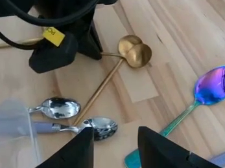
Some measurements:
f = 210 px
how far is the iridescent spoon at [214, 86] away from the gripper tips
In millimeters, please. Tell me briefly. About 231 mm from the iridescent spoon at [214, 86].
